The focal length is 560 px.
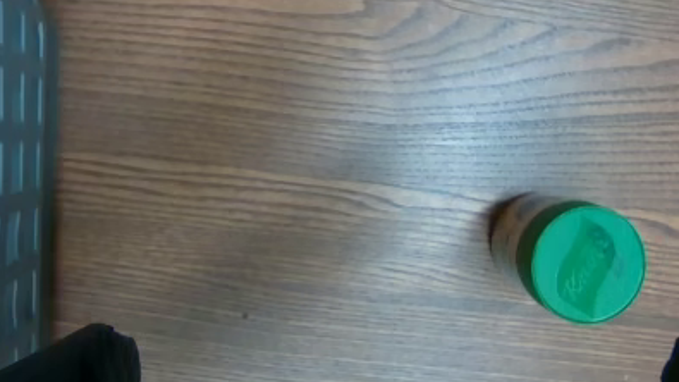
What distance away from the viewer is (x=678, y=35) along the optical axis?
36.3cm

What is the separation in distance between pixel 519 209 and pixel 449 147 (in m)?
0.063

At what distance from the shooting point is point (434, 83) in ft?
1.208

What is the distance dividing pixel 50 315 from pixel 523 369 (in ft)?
1.027

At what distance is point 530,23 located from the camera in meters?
0.364

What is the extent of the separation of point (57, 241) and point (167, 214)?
0.072m

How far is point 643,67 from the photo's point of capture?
365 mm

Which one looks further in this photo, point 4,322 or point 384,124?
point 384,124

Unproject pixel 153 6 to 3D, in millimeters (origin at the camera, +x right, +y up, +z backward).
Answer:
(-119, 119, -367)

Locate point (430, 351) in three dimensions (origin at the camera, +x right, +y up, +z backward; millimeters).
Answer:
(63, -110, -384)

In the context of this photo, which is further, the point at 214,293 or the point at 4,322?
the point at 214,293

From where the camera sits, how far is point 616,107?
1.206ft

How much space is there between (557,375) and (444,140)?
0.604 feet

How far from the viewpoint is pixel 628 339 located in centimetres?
38.1

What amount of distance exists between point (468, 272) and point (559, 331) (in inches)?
3.07

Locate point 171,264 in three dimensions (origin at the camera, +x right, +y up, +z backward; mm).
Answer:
(-109, -47, -381)

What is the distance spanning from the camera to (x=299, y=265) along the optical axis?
38.0 centimetres

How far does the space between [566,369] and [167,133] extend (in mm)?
315

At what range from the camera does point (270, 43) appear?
1.207ft

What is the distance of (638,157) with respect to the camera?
0.370 metres
